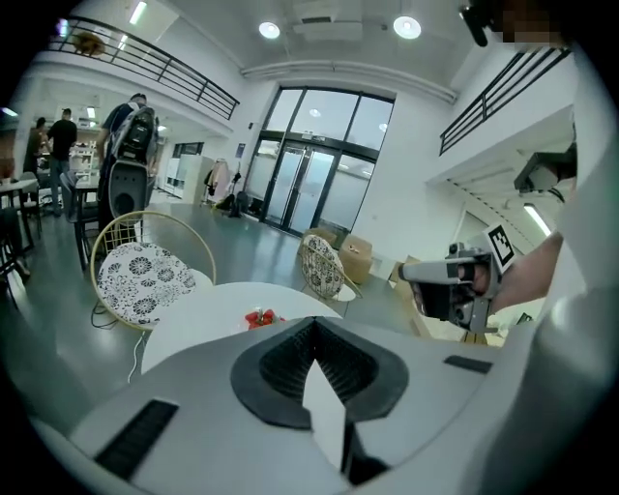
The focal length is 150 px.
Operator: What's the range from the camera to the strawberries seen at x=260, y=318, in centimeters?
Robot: The strawberries seen at x=260, y=318 sits about 29 cm away.
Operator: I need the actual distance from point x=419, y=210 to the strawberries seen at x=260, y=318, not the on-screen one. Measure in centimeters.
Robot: Around 360 cm.
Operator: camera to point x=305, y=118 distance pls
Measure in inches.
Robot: About 128 in.
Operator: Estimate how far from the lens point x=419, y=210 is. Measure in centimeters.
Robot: Maybe 275 cm.
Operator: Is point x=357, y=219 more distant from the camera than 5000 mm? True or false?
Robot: False
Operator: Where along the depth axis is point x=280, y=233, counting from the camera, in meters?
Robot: I'd estimate 3.76 m.
